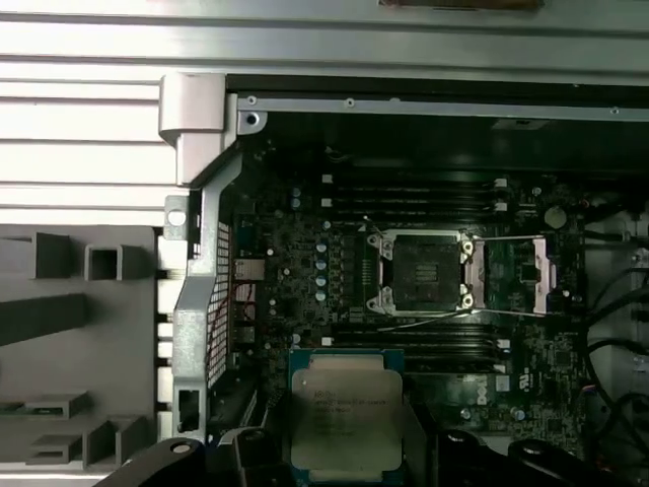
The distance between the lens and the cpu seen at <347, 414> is 15.3 cm.
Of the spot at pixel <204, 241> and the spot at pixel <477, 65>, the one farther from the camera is the spot at pixel <477, 65>.
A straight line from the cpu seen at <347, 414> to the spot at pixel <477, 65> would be 35.5 cm long.
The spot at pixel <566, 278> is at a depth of 35.3 cm.
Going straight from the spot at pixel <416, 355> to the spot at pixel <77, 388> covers 30.0 cm.
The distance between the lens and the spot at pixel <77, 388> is 35.4 cm.
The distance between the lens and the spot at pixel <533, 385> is 34.8 cm.
